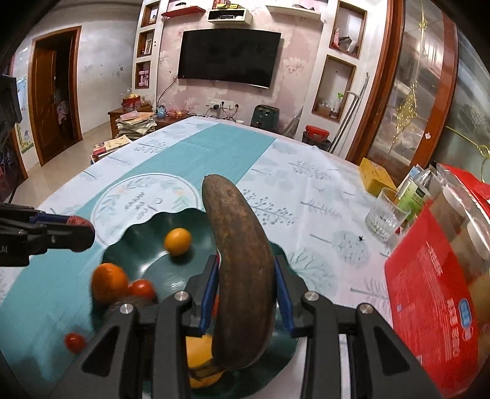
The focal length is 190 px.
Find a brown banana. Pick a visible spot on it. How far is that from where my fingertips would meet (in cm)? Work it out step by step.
Where the fingertips would meet: at (247, 263), depth ~ 12.9 cm
Brown banana: at (245, 276), depth ~ 9.2 cm
Ahead = object depth - fingertip depth = 9.2 - 12.9 = -3.7 cm
Right of the fingertips ~ -0.1 cm
Down from the fingertips ~ -0.3 cm
Total distance = sqrt(ahead**2 + right**2 + down**2) = sqrt((-3.7)**2 + (-0.1)**2 + (-0.3)**2) = 3.7 cm
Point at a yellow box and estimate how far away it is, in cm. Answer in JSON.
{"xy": [375, 176], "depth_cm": 45.3}
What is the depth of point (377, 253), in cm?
29.0
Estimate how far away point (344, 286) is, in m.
0.23
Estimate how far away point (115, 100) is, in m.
2.36
